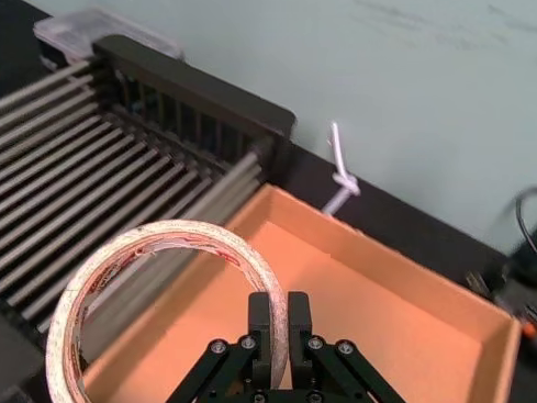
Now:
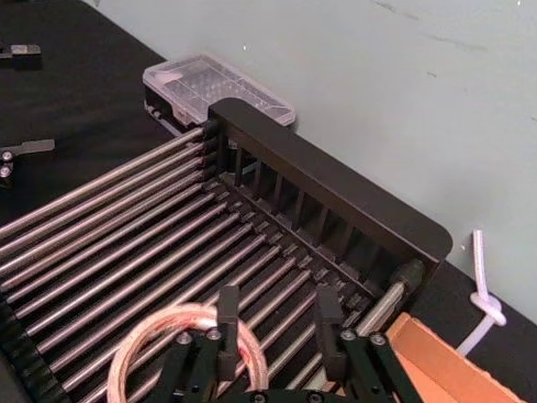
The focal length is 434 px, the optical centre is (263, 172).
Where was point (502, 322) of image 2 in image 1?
[357, 192]
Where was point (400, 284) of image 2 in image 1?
[253, 154]
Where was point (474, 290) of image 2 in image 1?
[335, 170]
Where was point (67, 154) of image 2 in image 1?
out of view
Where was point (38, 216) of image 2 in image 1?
out of view
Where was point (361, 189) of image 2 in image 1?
[224, 90]
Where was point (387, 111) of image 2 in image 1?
[250, 33]
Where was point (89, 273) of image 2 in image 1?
out of view
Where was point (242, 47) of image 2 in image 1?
out of view
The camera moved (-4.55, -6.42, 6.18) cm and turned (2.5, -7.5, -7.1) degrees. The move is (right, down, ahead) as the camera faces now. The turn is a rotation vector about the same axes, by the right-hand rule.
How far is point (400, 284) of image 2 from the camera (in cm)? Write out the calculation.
In image 1: (253, 154)
Lens distortion: small
With the camera's turn undone = (253, 154) rotated by (-2.5, 7.5, 7.1) degrees = (311, 175)
Parallax in y = 175 - 284 = -109 px
Pixels from centre = 175 - 172 = 3 px
Depth = (focal length × move down - pixels from centre × move ahead) / parallax = (434 × (-6.42) - 3 × 6.18) / (-109) = (-2786.28 - 18.54) / (-109) = -2804.82 / (-109) = 25.7 cm
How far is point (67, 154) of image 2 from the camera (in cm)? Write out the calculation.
In image 1: out of view, so can't triangulate
Depth ≈ 43.2 cm
